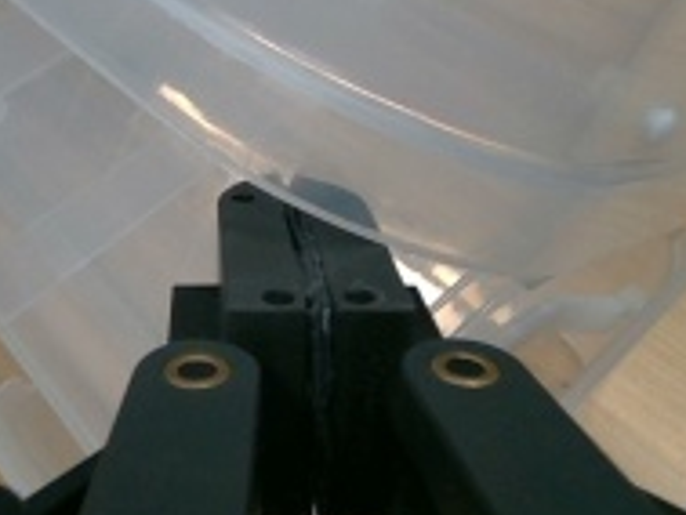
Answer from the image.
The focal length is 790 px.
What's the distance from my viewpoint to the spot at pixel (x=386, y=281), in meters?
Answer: 0.088 m
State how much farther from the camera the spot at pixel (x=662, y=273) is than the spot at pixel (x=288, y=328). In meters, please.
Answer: 0.242 m
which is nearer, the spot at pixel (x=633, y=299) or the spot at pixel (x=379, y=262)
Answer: the spot at pixel (x=379, y=262)
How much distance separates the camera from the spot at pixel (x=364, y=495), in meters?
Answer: 0.084 m
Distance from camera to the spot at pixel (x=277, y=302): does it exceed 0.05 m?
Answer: yes
